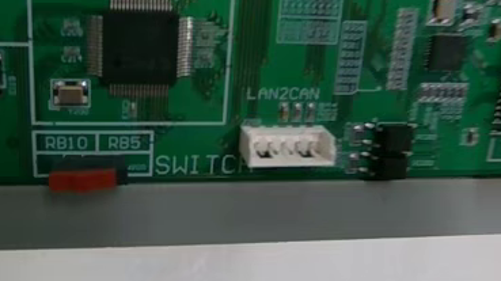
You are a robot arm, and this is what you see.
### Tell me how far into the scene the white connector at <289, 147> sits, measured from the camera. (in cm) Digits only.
7.6

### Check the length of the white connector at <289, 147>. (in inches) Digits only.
0.5

